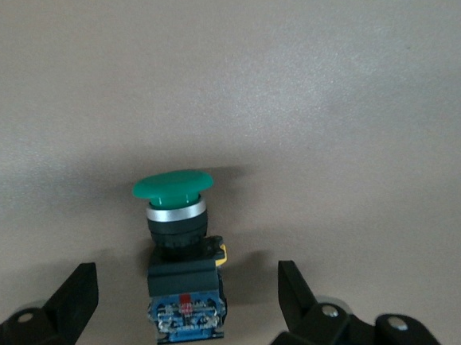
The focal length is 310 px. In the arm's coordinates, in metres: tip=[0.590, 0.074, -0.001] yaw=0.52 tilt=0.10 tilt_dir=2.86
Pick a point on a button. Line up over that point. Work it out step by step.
Button: at (182, 281)
Going straight down, the gripper lands at: (187, 267)
Error right in the image: about 0.000 m
Error up in the image: about 0.001 m
Image right, in the arm's axes = (cos(yaw), sin(yaw)) = (cos(0.52), sin(0.52)) = (0.868, 0.497)
Image up, in the arm's axes = (-sin(yaw), cos(yaw)) = (-0.497, 0.868)
Move = error right * image right + error up * image up = 0.000 * (0.868, 0.497) + 0.001 * (-0.497, 0.868) = (0.000, 0.001) m
Target = tip + move = (0.590, 0.074) + (0.000, 0.001) = (0.590, 0.075) m
Length of the move = sqrt(0.000^2 + 0.001^2) = 0.001 m
Already lined up (within 0.02 m)? 0.001 < 0.02, so yes
